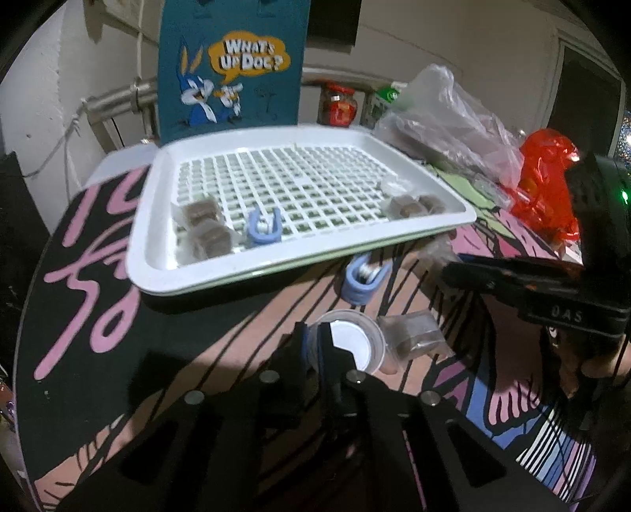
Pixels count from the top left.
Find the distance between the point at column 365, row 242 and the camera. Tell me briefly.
Depth: 15.2 centimetres.
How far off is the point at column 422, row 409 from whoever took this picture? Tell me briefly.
About 6.0 centimetres.
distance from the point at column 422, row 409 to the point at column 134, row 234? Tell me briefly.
Roughly 18.6 centimetres in a straight line.
